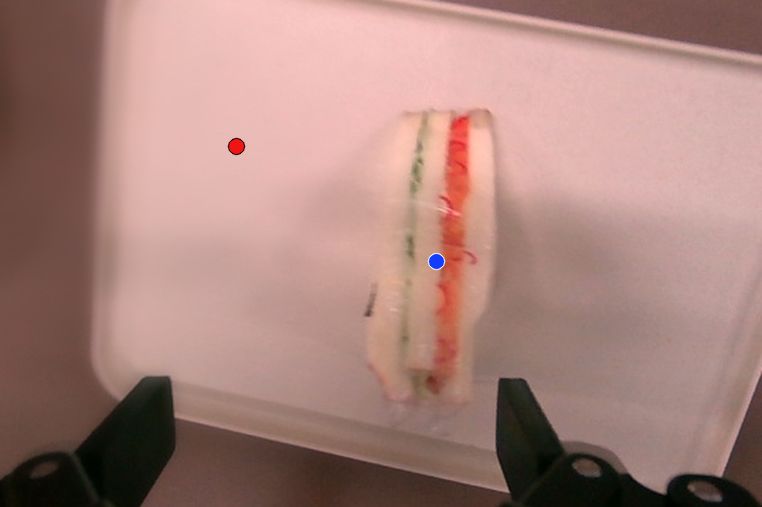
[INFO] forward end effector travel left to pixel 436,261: 8 centimeters.
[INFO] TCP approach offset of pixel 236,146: 16 centimeters.
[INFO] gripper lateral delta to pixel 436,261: Right by 4 centimeters.
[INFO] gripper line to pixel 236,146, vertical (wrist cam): Up by 6 centimeters.
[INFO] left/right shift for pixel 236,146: Left by 7 centimeters.
